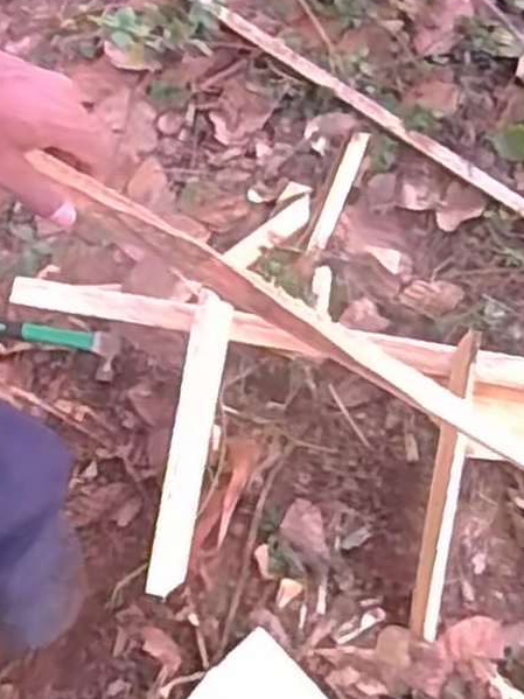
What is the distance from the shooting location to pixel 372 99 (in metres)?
1.169

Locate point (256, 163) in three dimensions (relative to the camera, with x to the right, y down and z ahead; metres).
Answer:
(-0.007, -0.245, 1.196)

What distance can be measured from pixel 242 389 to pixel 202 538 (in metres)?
0.173

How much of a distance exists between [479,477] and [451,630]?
6.49 inches

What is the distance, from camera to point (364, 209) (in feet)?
3.745

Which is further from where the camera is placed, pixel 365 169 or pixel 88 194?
pixel 365 169

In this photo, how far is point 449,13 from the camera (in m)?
1.204

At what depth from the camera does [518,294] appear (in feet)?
3.528

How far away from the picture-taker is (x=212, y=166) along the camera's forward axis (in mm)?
1208

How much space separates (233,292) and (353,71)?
0.689 m

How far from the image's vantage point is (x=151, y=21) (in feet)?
3.924

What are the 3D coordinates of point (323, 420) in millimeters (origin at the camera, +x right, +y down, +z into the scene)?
(73, 81, 1068)

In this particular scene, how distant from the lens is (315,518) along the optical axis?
103.0cm

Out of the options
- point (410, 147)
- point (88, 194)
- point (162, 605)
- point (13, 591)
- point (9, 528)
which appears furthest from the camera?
point (410, 147)

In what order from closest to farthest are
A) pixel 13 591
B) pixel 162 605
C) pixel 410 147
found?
1. pixel 13 591
2. pixel 162 605
3. pixel 410 147

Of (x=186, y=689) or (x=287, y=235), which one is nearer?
(x=186, y=689)

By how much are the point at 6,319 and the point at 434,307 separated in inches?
20.42

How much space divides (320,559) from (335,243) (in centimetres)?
37.7

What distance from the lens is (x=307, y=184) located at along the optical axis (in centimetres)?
117.2

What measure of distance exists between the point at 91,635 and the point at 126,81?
2.310ft

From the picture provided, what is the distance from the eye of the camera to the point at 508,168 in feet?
3.686

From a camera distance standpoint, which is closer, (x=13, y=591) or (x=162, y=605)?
(x=13, y=591)

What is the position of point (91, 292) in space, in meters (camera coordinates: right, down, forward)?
(-0.202, -0.071, 1.123)
